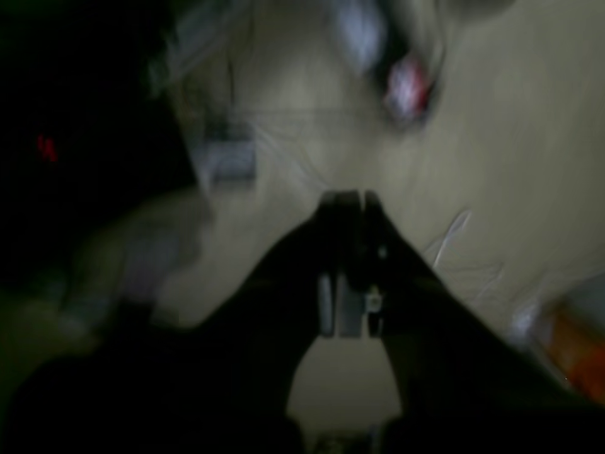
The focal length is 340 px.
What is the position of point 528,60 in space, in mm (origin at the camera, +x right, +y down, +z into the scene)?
(401, -297, 562)

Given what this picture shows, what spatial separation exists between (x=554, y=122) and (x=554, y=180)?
13.7 cm

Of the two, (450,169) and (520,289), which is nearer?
(450,169)

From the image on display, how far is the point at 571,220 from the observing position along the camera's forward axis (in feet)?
2.47

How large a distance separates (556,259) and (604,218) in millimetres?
151

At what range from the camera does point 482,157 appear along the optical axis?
2.135ft

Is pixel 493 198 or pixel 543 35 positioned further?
pixel 493 198

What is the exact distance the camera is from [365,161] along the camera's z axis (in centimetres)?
63.0

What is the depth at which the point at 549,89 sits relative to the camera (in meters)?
0.59

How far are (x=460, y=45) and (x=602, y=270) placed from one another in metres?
0.79

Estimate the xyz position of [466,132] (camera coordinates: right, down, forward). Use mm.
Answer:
(314, -182, 622)

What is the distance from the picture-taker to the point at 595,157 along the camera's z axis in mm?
671

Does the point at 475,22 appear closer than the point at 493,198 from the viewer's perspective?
Yes

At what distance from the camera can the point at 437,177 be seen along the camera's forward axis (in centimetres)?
66.2

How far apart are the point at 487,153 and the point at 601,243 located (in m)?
0.49

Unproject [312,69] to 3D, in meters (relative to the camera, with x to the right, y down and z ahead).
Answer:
(0.017, -0.248, 0.543)

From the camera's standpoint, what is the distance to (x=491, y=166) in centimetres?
66.2

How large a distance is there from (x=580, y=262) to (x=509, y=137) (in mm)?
483

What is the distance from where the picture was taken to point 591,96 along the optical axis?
1.967ft

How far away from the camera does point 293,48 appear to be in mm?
528

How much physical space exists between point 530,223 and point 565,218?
9.7cm
